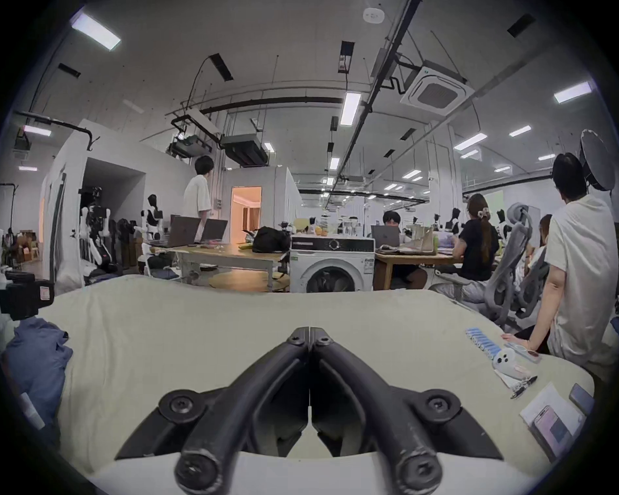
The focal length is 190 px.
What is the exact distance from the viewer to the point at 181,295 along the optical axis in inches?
28.63

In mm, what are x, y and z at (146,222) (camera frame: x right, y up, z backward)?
(-3066, 477, -2586)

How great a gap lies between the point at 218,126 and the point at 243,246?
575.5 centimetres

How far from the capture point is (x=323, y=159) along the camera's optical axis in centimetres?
809.7

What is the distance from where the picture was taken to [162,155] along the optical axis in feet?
11.943

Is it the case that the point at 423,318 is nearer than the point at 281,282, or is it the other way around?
the point at 423,318

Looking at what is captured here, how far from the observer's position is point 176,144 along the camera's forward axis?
395.9 centimetres

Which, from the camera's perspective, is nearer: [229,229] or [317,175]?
[229,229]

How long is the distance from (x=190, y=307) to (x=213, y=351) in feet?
1.079

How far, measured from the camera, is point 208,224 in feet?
4.400

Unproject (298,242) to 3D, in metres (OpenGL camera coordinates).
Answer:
(-0.072, 0.035, -1.238)

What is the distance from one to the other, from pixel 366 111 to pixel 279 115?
3.631 m

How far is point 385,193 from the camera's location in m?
7.994

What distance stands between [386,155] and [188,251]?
9325mm

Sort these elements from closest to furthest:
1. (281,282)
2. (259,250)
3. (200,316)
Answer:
(200,316)
(259,250)
(281,282)

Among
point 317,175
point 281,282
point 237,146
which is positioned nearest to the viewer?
point 281,282

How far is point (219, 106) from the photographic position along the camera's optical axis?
3.016 meters

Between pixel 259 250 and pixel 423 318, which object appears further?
pixel 259 250

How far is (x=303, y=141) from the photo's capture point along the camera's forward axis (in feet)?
23.385

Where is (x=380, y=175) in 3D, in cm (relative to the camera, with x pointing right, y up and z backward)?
(332.8, 337.5, -792.3)

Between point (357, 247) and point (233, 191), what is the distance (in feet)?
19.227

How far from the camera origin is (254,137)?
14.340 feet

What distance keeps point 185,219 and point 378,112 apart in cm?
665.4
